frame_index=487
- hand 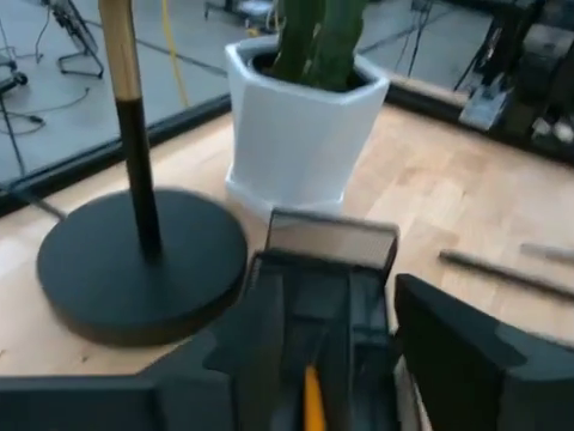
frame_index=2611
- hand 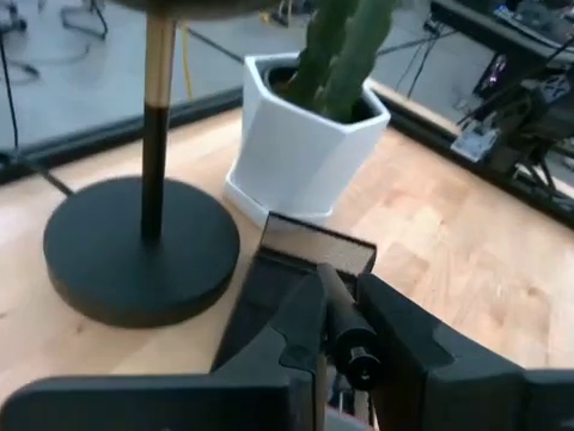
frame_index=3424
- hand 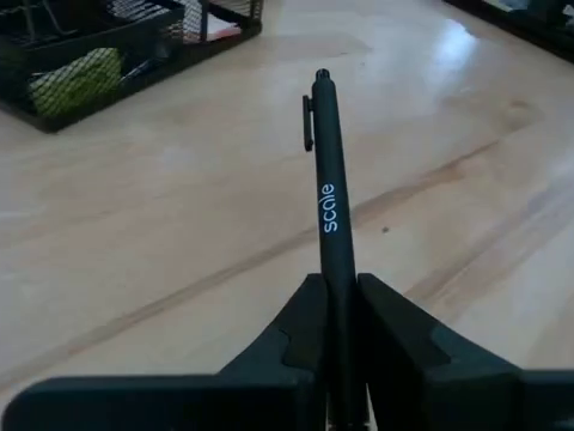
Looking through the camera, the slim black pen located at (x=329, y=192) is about 12 centimeters away.
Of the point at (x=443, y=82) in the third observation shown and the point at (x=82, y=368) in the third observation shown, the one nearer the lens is the point at (x=82, y=368) in the third observation shown.
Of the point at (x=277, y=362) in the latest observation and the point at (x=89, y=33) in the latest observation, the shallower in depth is the point at (x=277, y=362) in the latest observation.
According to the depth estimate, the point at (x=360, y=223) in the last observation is 18 centimeters from the camera.
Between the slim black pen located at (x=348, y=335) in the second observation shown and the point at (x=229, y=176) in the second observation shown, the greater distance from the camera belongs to the point at (x=229, y=176) in the second observation shown.
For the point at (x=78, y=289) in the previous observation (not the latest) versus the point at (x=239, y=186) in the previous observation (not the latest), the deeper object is the point at (x=239, y=186) in the previous observation (not the latest).
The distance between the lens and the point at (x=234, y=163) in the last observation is 19 centimeters.
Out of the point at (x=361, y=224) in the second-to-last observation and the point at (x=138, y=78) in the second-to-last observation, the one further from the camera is the point at (x=138, y=78) in the second-to-last observation.
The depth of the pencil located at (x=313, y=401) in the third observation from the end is 21 centimeters.
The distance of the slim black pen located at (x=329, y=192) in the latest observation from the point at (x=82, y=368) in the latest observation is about 9 centimeters.
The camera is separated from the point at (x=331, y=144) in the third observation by 13 centimeters.
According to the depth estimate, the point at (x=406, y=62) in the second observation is 371 centimeters from the camera.
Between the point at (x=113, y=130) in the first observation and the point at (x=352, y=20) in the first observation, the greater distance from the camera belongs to the point at (x=113, y=130) in the first observation.
